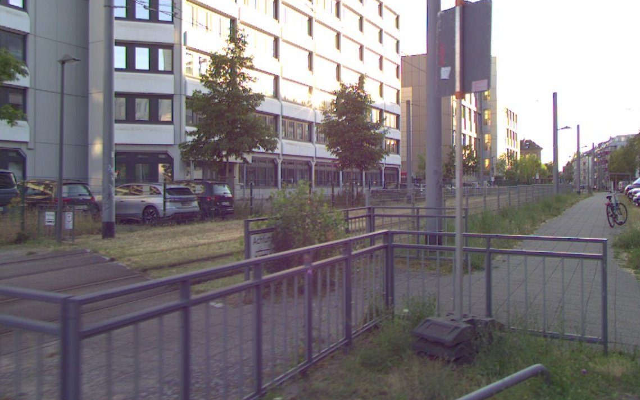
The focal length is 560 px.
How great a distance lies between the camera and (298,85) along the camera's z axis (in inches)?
1951

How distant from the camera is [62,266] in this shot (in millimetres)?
9805

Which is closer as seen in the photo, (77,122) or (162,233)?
(162,233)

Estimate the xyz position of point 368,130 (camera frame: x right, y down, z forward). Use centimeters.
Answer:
(309, -428, 3561)

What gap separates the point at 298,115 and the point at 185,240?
117 feet

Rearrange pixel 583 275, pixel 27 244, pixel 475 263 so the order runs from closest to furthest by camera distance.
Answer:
pixel 583 275
pixel 475 263
pixel 27 244

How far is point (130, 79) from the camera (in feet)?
113

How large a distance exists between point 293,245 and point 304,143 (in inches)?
1685

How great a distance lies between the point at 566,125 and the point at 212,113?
20.8 m

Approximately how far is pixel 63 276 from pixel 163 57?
29.1 m

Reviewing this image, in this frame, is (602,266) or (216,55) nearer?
(602,266)

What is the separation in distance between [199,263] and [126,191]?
8585 millimetres

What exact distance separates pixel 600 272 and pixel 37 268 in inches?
367

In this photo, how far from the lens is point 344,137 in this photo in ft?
121

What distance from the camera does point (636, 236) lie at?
40.5 ft

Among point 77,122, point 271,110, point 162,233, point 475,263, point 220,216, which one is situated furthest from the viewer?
point 271,110

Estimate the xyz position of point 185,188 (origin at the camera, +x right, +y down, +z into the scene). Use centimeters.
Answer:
(-480, -41, 1966)

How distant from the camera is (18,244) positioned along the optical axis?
13199 mm

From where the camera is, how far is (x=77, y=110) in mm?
36002

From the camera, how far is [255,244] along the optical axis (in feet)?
22.4

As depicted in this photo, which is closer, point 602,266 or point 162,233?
point 602,266

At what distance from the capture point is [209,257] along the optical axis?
411 inches

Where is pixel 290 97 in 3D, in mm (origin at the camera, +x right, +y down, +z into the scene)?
(-2608, -8734, 48957)
